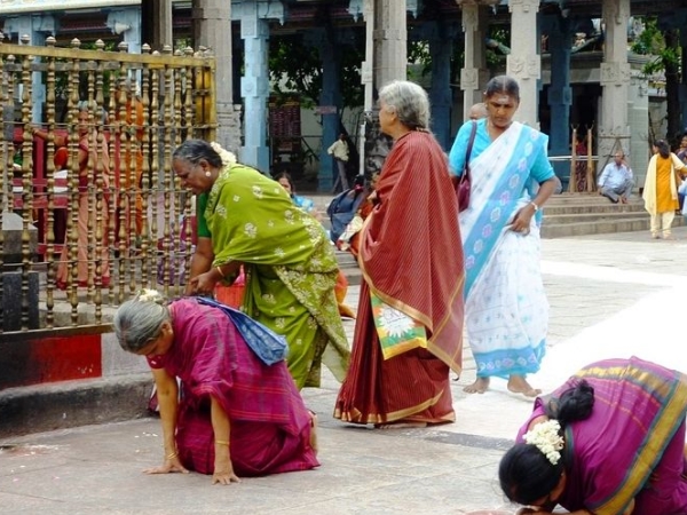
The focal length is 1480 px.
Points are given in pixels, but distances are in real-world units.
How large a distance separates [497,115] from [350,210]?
6.07m

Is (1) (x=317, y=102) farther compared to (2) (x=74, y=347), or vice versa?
(1) (x=317, y=102)

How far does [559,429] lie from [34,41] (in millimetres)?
30276

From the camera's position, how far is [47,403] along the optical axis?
6902 millimetres

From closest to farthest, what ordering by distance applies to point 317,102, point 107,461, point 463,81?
point 107,461
point 463,81
point 317,102

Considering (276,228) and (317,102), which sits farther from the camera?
(317,102)

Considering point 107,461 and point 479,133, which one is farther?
point 479,133

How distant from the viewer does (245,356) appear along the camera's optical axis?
5.80 metres

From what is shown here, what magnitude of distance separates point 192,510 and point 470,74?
24.4m

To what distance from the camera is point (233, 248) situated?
672cm

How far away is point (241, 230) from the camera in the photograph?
6727mm

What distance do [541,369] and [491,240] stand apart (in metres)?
1.21

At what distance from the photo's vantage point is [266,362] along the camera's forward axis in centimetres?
584

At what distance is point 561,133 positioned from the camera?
32250 millimetres

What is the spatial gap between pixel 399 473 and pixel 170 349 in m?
1.07

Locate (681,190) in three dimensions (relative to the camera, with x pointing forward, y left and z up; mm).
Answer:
(19344, -4422, 875)

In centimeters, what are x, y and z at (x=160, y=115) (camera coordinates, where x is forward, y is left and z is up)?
(748, 92, 72)

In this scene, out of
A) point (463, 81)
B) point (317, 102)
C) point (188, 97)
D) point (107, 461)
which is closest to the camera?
point (107, 461)

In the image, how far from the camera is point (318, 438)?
6.71m

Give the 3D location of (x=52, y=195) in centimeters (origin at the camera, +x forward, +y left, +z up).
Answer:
(692, 136, 29)

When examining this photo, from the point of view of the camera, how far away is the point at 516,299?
25.5 feet

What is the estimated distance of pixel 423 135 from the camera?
7.02 metres

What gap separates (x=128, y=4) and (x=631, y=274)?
1656 centimetres
